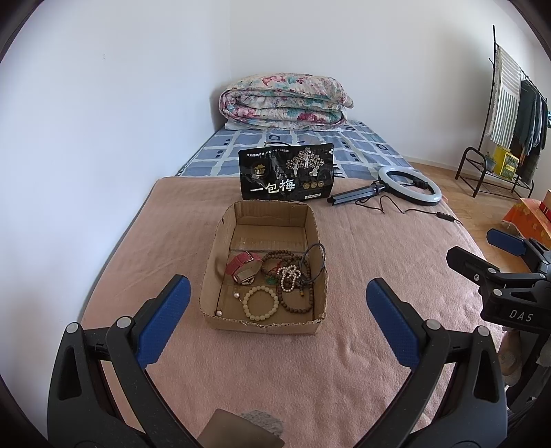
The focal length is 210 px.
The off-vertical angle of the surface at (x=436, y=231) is 90 deg.
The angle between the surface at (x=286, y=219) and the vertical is 8 deg.
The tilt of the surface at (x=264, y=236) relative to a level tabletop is 4 deg.
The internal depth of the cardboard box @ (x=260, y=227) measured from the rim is 6.0 cm.
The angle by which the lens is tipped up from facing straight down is 49 deg.
